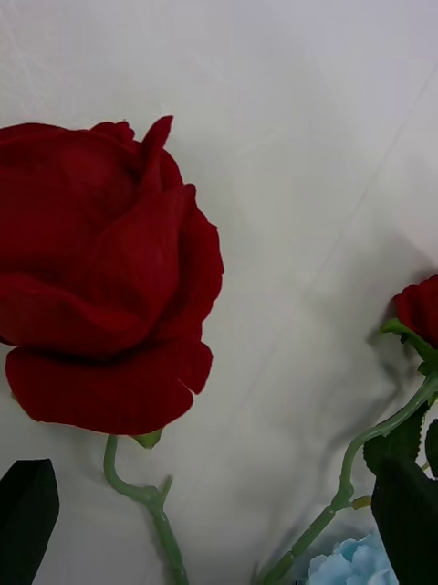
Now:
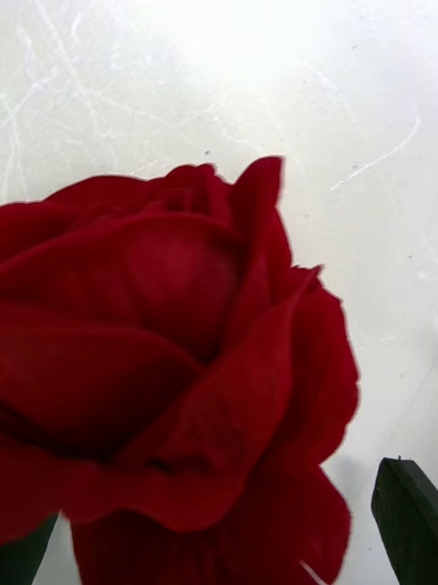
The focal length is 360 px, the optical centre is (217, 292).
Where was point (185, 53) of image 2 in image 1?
[107, 36]
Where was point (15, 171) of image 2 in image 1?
out of view
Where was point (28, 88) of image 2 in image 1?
out of view
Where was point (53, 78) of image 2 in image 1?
out of view
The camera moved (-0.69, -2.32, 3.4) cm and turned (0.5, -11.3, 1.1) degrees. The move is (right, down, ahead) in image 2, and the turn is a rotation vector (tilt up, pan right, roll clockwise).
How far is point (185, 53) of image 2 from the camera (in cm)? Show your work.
Match in image 1: (107, 36)
Lens distortion: small
Corrected for the turn = (107, 36) rotated by (-0.5, 11.3, -1.1) degrees = (177, 52)
Parallax in x = 177 − 185 = -8 px, too small to triangulate
Estimated depth ≈ 10.2 cm
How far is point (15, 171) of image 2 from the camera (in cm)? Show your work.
Match in image 1: out of view, so can't triangulate
Estimated depth ≈ 9.6 cm
